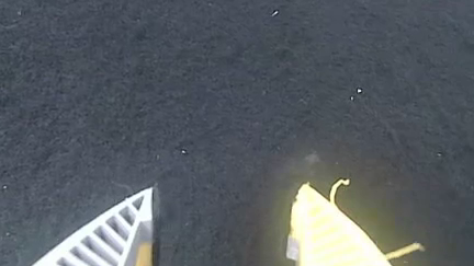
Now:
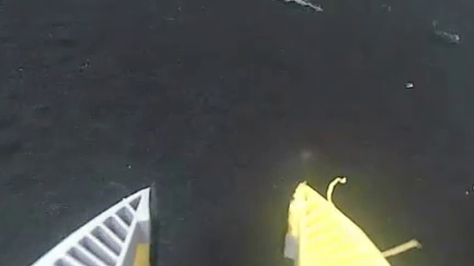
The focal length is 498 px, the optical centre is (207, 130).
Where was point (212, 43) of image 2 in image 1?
[64, 38]
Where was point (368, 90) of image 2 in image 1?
[232, 33]
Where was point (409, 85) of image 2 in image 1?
[272, 16]
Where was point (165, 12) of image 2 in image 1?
[7, 23]
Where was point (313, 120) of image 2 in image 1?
[184, 80]
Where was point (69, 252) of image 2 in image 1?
on the gripper
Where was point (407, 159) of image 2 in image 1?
[285, 86]
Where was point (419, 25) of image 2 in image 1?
out of view
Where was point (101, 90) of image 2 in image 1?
out of view
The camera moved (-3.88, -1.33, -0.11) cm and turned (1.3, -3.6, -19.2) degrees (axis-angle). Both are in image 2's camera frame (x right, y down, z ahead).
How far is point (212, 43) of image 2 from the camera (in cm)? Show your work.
Match in image 1: (64, 38)
Lens distortion: small
With the camera's turn undone = (64, 38) rotated by (-1.3, 3.6, 19.2) degrees = (133, 15)
Parallax in x = 133 - 212 = -79 px
Pixels from centre = 133 - 207 = -74 px
Depth = (focal length × move right - pixels from centre × move ahead) / parallax = (498 × (-3.88) - (-74) × (-0.11)) / (-79) = (-1932.24 - 8.14) / (-79) = -1940.38 / (-79) = 24.6 cm
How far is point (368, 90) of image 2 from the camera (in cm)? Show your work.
Match in image 1: (232, 33)
Lens distortion: small
With the camera's turn undone = (232, 33) rotated by (-1.3, 3.6, 19.2) degrees = (292, 63)
Parallax in x = 292 - 368 = -76 px
Pixels from centre = 292 - 207 = 85 px
Depth = (focal length × move right - pixels from centre × move ahead) / parallax = (498 × (-3.88) - 85 × (-0.11)) / (-76) = (-1932.24 - (-9.35)) / (-76) = -1922.89 / (-76) = 25.3 cm
